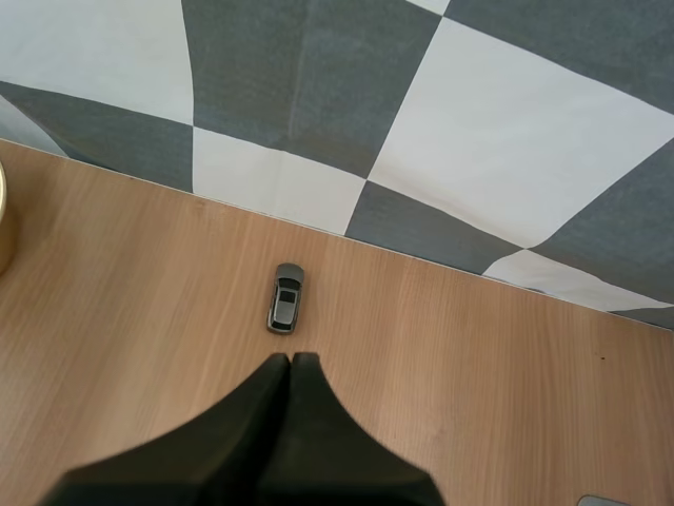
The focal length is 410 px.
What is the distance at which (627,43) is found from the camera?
211mm

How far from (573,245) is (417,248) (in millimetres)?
142

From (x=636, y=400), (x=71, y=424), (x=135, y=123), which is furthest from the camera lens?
(x=636, y=400)

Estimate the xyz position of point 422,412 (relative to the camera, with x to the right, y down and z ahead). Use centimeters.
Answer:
(7.8, 14.5, 37.9)

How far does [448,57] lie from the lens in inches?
9.67

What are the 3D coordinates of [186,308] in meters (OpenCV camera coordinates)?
(-0.137, 0.046, 0.367)

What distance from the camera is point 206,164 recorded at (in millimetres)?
377

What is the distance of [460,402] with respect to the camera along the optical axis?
1.280 feet

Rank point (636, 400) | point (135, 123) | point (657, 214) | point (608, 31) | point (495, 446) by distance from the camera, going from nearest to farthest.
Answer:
1. point (608, 31)
2. point (657, 214)
3. point (135, 123)
4. point (495, 446)
5. point (636, 400)

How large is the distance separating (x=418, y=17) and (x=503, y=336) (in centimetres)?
31.8

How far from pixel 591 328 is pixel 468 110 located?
317 mm

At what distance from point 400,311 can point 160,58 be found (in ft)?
0.983

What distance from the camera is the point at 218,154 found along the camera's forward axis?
1.201 ft

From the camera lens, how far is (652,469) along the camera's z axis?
40.6 cm

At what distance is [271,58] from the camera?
27.9 cm

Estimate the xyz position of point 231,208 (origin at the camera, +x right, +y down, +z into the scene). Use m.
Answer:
(-0.108, -0.049, 0.409)

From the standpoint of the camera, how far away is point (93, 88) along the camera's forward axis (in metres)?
0.325

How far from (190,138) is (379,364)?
0.267 m

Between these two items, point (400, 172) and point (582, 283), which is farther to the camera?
point (582, 283)

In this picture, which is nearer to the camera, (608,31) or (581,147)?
(608,31)

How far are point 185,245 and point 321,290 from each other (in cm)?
13.6

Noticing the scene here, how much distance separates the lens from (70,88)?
1.072 feet

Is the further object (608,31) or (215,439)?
(608,31)
